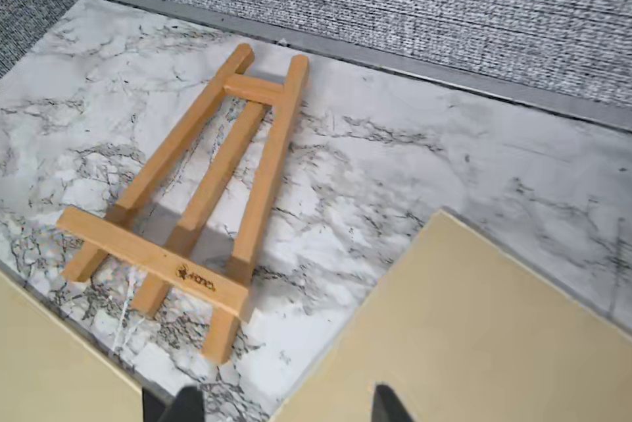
### Check the distance from my fingertips to the wooden easel at column 106, row 234. Report lengths in cm. Digits only.
32.5

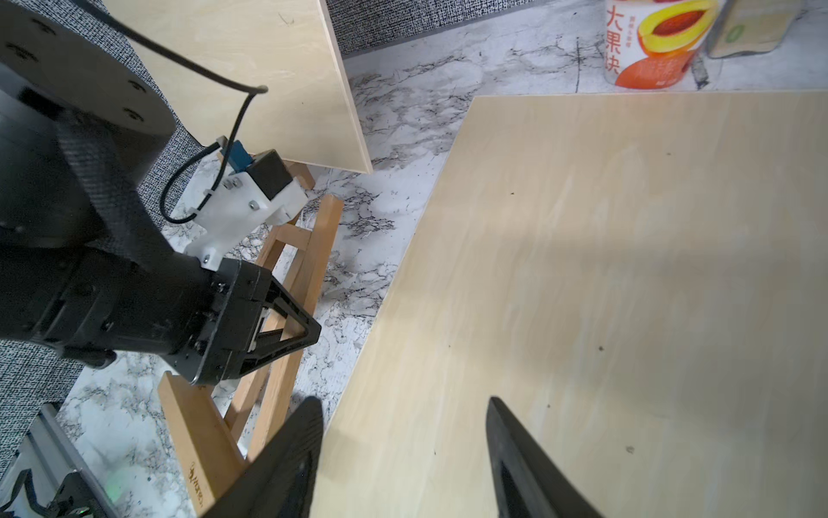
### Check the distance from my fingertips to the wooden easel at column 205, row 434. Report lengths in cm. Digits only.
20.9

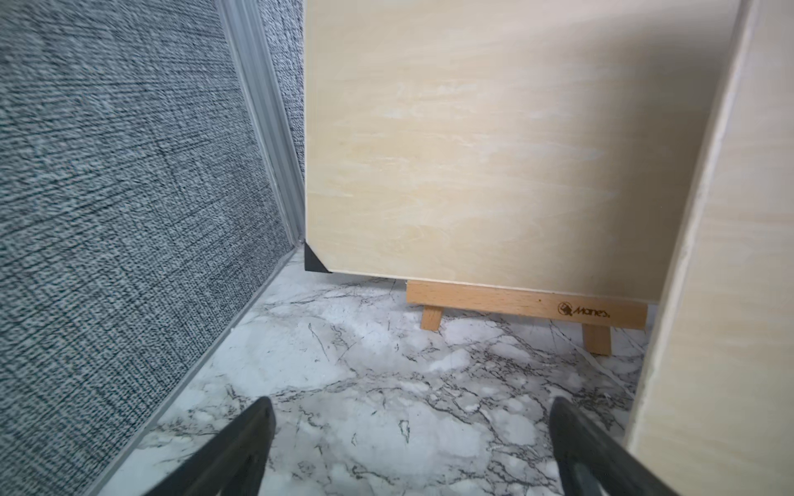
### Check the distance from my fingertips to the wooden easel at column 599, row 314. Report lengths in cm. Digits only.
20.0

